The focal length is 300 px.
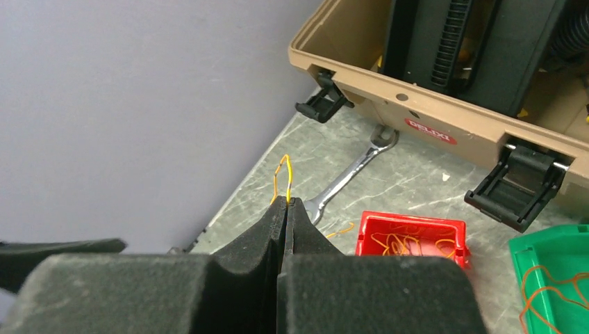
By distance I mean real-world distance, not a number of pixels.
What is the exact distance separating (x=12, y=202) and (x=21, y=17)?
0.264 metres

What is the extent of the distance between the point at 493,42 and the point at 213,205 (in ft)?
1.920

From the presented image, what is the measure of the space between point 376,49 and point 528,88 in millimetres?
285

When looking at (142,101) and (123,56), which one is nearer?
(123,56)

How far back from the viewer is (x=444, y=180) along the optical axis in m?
0.432

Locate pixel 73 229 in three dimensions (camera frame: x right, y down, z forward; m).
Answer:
(-0.393, 0.111, 0.517)

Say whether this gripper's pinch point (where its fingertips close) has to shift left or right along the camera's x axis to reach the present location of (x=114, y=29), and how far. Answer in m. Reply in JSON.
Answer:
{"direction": "left", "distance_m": 0.258}

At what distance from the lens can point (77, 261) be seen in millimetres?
33

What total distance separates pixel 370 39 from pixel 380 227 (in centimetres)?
33.8

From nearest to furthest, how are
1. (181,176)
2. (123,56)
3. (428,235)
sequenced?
1. (428,235)
2. (123,56)
3. (181,176)

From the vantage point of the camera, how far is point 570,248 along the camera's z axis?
0.306 meters

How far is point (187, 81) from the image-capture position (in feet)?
1.702

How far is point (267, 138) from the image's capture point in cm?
68.1

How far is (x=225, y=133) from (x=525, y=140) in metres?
0.497

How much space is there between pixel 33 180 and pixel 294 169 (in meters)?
0.415

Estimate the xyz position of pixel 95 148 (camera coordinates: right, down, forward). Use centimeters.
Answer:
(-32.9, -2.7, 48.1)

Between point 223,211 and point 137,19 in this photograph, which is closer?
point 137,19

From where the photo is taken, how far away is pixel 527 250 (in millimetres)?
316

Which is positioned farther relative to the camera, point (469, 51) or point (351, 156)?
point (351, 156)

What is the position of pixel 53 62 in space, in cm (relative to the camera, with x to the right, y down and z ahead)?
(-33.1, -13.9, 40.1)

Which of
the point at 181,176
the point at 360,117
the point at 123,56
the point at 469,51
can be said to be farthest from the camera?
the point at 181,176

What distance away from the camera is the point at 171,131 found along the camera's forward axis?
54.3cm

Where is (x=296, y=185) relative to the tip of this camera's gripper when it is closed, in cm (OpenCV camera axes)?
(-0.1, 1.8, 41.9)

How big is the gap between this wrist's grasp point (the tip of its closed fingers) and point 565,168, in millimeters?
234

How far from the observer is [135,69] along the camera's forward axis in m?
0.463

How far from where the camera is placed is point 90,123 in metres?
0.460

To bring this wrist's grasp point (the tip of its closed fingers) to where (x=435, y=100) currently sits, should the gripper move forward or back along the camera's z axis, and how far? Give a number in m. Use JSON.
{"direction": "forward", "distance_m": 0.149}
